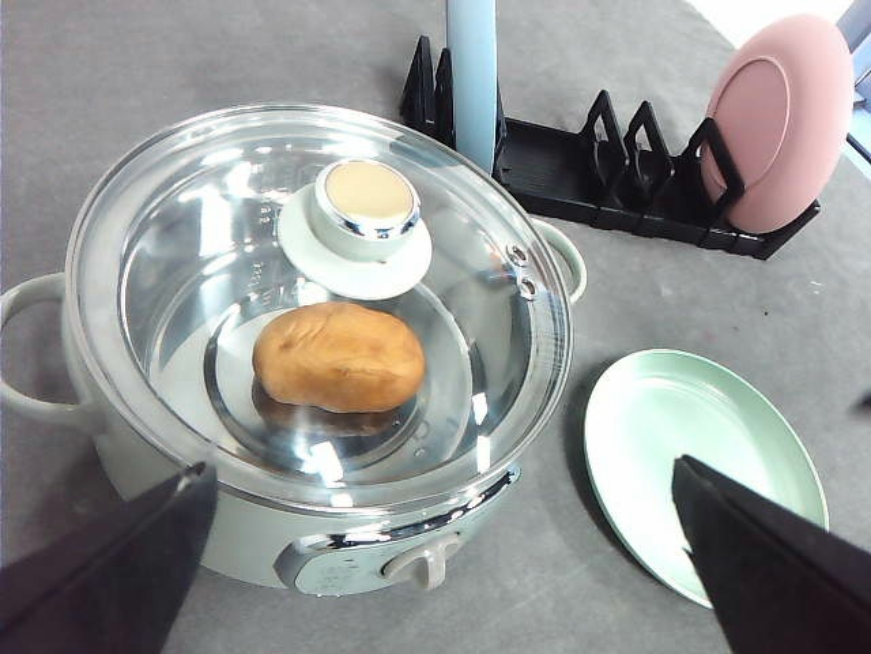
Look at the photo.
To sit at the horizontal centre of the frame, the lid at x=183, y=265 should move right.
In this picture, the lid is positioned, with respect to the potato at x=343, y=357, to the left.
